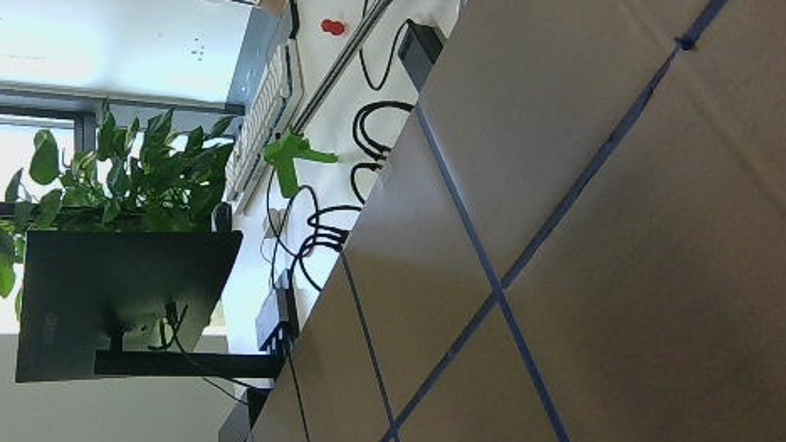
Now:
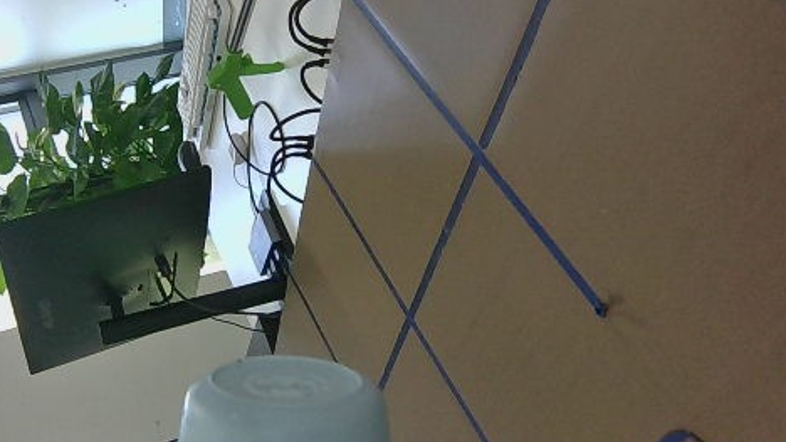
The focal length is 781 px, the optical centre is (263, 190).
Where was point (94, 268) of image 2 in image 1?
[107, 297]
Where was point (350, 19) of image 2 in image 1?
[411, 135]
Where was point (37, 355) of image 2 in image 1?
[28, 365]
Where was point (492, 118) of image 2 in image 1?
[518, 262]
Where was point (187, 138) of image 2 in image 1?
[225, 200]
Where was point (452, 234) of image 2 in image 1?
[454, 359]
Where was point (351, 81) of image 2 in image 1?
[397, 191]
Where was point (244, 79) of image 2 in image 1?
[297, 161]
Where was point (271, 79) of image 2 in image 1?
[321, 168]
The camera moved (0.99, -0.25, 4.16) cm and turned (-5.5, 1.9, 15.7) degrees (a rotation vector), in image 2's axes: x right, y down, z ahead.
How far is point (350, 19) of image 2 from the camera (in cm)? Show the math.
Same point in image 1: (411, 135)
Lens distortion: small
Corrected for the turn = (411, 135) rotated by (5.5, -1.9, -15.7) degrees = (356, 25)
Parallax in x = 356 - 350 = 6 px, too small to triangulate
Estimated depth: about 76.0 cm
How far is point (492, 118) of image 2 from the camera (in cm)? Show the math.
Same point in image 1: (518, 262)
Lens distortion: small
Corrected for the turn = (518, 262) rotated by (5.5, -1.9, -15.7) degrees = (490, 120)
Parallax in x = 490 - 492 = -2 px, too small to triangulate
Estimated depth: about 58.8 cm
